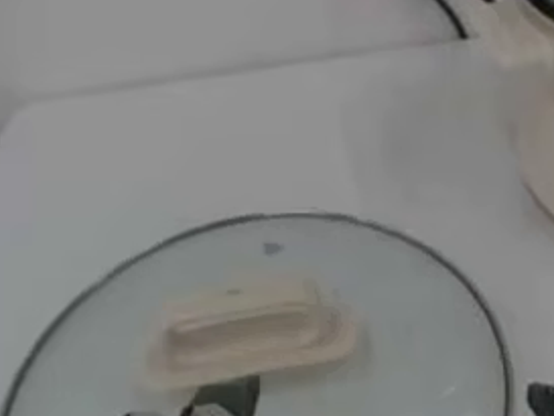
the point at <380, 120> depth (from camera): 58.2 cm
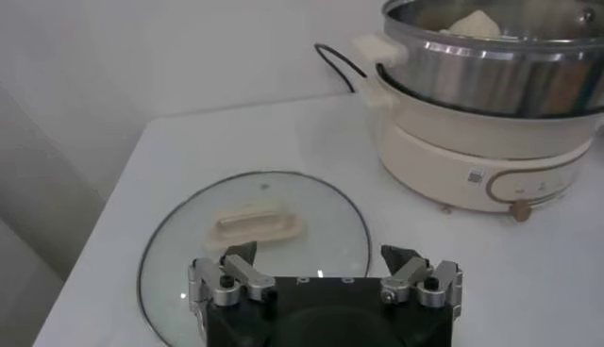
the point at <349, 243> depth (from camera): 37.9 cm
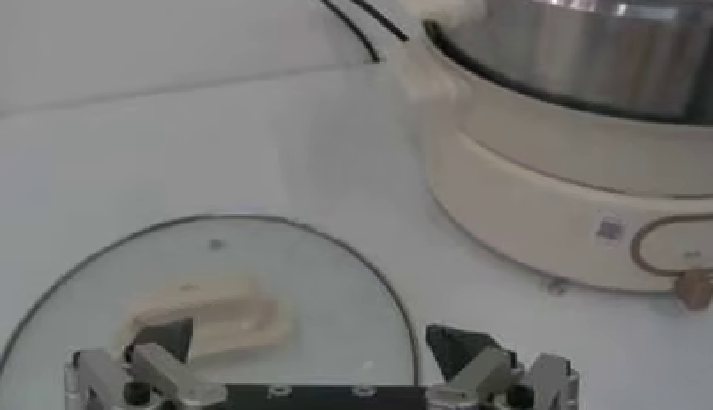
the point at <361, 253> depth (from camera): 46.8 cm
